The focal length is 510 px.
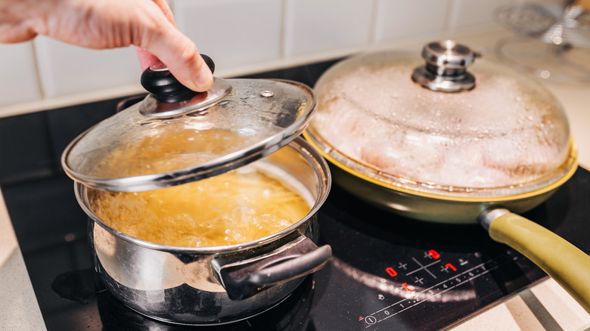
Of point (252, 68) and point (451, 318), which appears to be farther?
point (252, 68)

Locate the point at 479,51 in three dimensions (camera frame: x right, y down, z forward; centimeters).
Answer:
(43, -27, 118)

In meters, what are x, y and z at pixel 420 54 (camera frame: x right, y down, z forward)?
(0.21, -0.18, 0.83)

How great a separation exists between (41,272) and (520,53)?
3.59 feet

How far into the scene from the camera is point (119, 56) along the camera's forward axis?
2.93ft

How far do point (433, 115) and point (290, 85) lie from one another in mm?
209

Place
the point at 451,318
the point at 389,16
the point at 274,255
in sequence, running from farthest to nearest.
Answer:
the point at 389,16 > the point at 451,318 > the point at 274,255

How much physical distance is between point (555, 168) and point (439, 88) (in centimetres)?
19

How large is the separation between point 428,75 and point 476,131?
129 mm

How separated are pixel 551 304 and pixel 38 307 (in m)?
0.56

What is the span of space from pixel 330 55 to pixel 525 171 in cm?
57

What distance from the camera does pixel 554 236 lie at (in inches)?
21.5

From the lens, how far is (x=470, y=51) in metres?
0.72

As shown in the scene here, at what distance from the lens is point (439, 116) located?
2.13ft

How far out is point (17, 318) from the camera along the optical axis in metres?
0.51

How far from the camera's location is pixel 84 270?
1.90 feet

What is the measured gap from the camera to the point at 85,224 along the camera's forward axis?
0.65 meters

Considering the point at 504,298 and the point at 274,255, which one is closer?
the point at 274,255

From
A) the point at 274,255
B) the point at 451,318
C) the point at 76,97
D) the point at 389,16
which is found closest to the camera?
the point at 274,255

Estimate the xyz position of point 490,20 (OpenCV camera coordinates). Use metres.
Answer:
(0.51, -0.38, 1.31)

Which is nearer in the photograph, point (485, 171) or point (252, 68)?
point (485, 171)

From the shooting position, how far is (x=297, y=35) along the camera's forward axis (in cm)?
104

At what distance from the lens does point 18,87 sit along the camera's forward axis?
83cm
